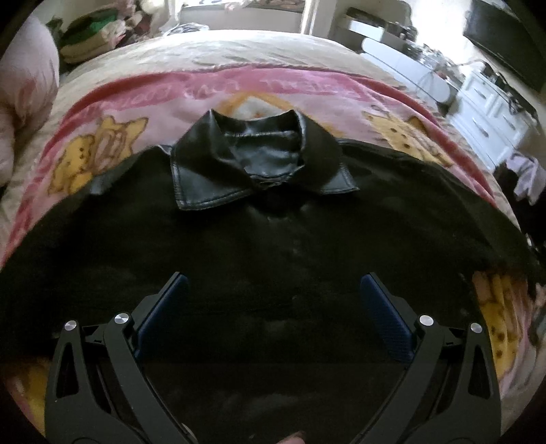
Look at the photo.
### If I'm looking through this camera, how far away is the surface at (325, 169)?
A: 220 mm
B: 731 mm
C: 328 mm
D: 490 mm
A

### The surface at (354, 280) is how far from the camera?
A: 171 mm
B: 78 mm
A

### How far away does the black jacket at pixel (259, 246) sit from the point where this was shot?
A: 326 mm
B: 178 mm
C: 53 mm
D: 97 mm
B

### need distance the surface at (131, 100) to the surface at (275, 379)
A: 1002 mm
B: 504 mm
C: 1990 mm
B

